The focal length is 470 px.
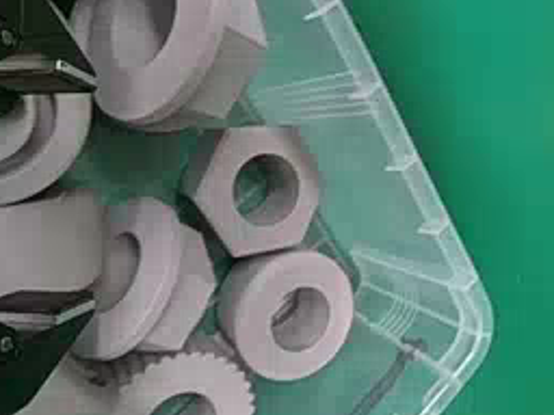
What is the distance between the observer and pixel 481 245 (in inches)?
19.70

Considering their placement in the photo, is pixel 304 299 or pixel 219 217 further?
pixel 304 299

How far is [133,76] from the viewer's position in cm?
22.6

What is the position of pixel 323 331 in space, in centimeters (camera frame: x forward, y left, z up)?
(35.8, -3.6, -9.5)

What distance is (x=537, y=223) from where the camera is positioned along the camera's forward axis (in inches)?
20.97

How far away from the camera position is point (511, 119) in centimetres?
49.3

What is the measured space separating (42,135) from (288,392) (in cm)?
26.8

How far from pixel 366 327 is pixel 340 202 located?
0.361 ft

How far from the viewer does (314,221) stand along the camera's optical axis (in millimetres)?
400

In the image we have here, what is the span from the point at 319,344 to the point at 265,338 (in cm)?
4.7

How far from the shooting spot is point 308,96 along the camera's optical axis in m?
0.286

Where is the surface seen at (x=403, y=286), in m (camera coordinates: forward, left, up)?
(0.360, -0.098, -0.061)

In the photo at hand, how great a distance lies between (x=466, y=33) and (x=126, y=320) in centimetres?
40.8

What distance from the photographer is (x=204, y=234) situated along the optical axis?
1.173 ft

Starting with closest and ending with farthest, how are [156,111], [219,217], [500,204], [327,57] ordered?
1. [156,111]
2. [327,57]
3. [219,217]
4. [500,204]

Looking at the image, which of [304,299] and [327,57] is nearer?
[327,57]

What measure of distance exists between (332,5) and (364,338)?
0.843ft

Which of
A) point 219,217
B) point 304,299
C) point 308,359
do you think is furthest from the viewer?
point 304,299

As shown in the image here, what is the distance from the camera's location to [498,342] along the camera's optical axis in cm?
53.0

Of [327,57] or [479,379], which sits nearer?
[327,57]

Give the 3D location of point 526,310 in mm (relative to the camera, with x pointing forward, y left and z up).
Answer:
(543, -296, -122)

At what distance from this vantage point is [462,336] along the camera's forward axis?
315 millimetres

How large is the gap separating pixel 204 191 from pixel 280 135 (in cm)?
6.5
